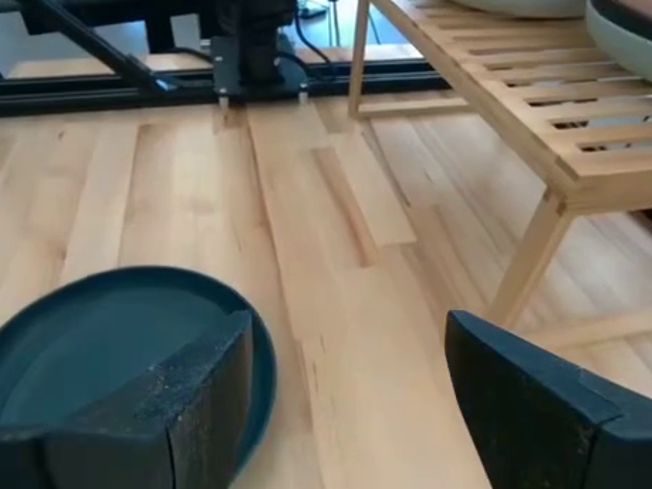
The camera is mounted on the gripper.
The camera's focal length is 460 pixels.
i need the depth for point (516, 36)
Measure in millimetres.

377 mm

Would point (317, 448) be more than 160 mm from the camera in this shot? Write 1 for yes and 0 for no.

1

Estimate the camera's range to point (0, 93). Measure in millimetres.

585 mm

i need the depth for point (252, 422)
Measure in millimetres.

280 mm

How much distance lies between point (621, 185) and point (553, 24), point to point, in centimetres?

22.5 cm

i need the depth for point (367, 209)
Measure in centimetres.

47.2 cm

